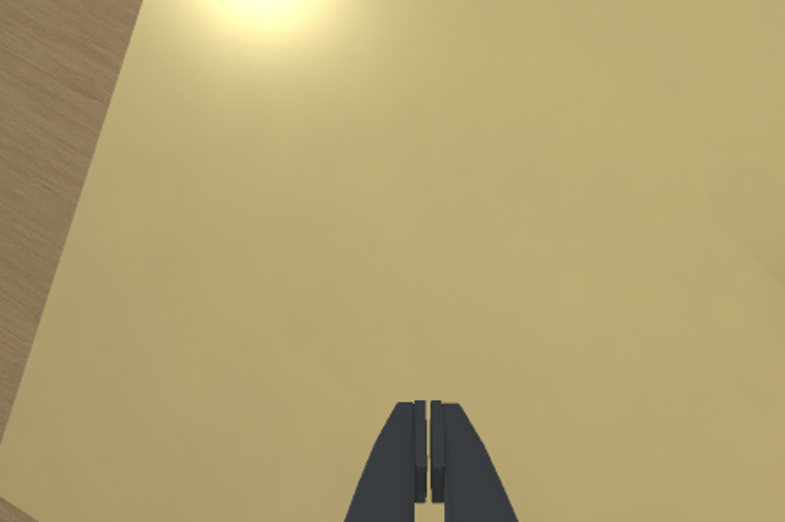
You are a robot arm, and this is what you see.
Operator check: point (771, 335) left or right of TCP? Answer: right
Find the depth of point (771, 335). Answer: approx. 14.1 inches
